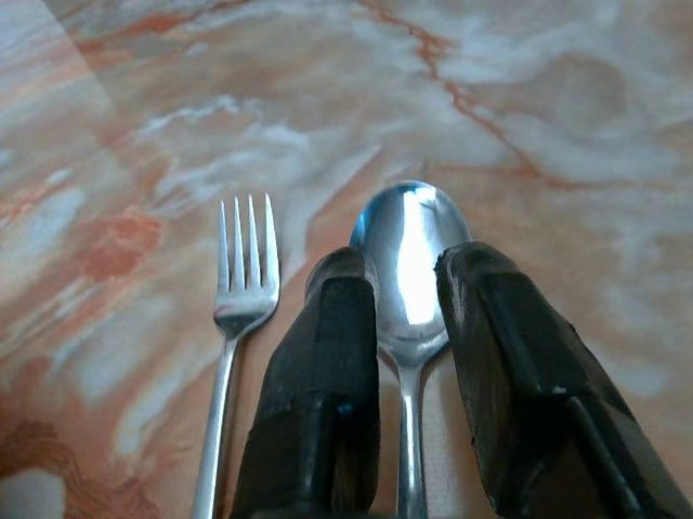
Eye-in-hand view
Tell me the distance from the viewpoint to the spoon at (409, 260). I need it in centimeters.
It's roughly 15 cm from the lens.

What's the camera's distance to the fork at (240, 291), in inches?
I'd say 6 in.

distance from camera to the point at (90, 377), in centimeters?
Roughly 15 cm from the viewpoint.

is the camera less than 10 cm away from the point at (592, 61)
no

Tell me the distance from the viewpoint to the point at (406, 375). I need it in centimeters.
It's 13 cm away.

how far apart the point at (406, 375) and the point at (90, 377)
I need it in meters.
Looks like 0.11 m.

